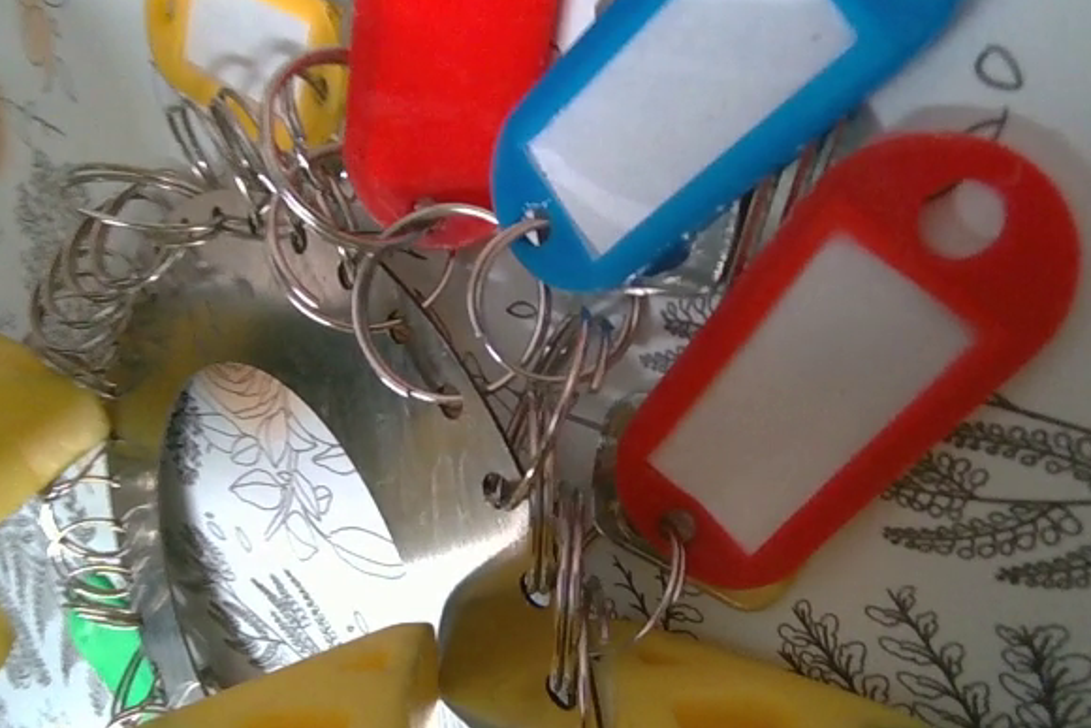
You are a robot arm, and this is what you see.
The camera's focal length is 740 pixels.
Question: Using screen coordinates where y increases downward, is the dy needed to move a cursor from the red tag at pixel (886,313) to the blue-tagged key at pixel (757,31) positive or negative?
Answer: negative

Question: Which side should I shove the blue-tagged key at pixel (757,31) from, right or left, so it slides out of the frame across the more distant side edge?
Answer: right

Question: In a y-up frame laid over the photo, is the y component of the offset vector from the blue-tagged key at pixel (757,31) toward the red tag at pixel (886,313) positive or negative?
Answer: negative

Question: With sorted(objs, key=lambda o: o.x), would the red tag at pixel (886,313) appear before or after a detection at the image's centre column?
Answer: after

